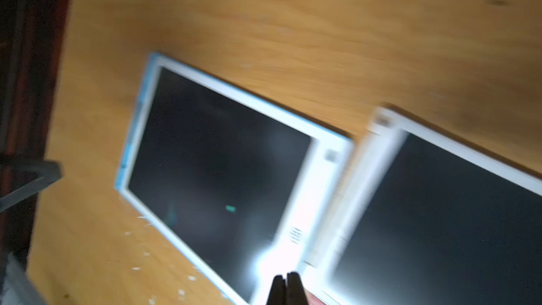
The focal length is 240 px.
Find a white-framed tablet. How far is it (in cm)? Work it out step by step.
Pixel: (230, 169)
Endpoints: (184, 254), (254, 95)
Span in pixels = sqrt((254 - 184)^2 + (254 - 95)^2) = 174 px
Actual span: about 18.6 cm
Distance = focal length * actual span / span in pixels = 240 * 18.6 / 174 = 25.7 cm
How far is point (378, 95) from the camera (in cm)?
19.0
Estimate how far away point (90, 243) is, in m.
0.373
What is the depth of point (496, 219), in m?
0.153
